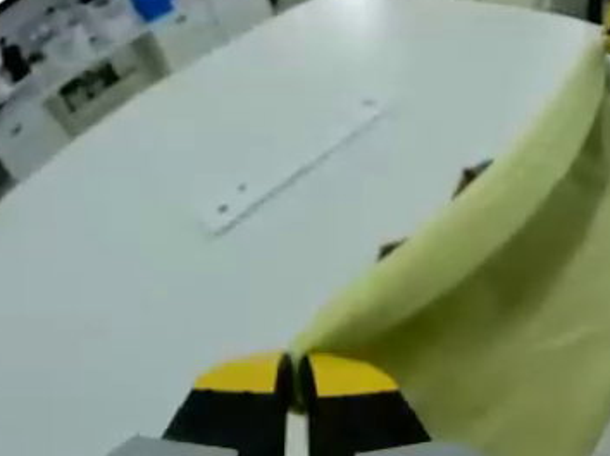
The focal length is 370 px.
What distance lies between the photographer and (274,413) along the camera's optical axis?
0.265 feet

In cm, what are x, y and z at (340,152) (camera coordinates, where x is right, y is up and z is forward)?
(4.0, 8.5, 40.6)

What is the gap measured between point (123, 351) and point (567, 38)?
77.6 centimetres

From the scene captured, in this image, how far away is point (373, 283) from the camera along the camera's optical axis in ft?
0.453

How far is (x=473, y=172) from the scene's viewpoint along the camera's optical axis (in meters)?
0.321

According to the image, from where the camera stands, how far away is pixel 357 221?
0.332 metres

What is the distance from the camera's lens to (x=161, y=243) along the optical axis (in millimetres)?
393

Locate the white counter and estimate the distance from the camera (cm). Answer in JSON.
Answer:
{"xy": [123, 312], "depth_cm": 33.8}

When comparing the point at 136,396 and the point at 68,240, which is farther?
the point at 68,240

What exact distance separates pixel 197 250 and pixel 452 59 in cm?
44.9

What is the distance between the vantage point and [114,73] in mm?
3799

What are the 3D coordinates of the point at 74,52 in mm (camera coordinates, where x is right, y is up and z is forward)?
(-1275, 958, 1574)

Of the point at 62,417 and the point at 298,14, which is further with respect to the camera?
the point at 298,14

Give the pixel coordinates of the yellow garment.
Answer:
(550, 260)

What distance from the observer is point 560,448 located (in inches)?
5.65

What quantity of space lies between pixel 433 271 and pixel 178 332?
24.5 cm

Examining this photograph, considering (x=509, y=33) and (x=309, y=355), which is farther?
(x=509, y=33)

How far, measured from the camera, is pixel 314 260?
31.7 cm

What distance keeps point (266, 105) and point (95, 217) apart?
1.011 feet
